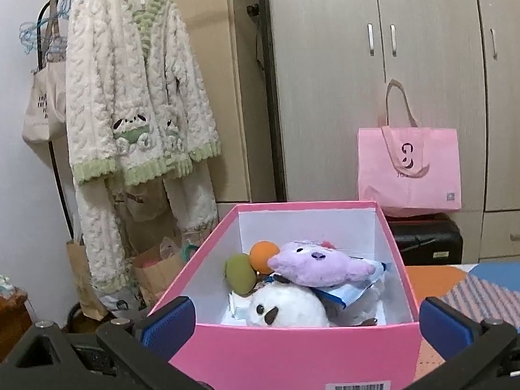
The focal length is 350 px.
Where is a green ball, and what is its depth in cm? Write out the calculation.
Pixel: (239, 273)
Edge pixels: (226, 282), (253, 269)
Span in the image = sqrt((253 - 226)**2 + (282 - 269)**2) = 30 px
Physical span ~ 3.8 cm
Distance from the camera = focal length * physical span / span in the image = 350 * 3.8 / 30 = 44.3 cm
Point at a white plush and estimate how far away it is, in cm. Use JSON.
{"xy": [285, 306], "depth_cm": 33.6}
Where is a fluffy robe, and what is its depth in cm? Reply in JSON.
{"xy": [137, 135], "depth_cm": 88.8}
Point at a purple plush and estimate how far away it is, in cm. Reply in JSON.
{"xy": [318, 263], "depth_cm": 34.7}
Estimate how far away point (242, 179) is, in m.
1.320
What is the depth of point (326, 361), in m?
0.231
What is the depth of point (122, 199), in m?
1.343
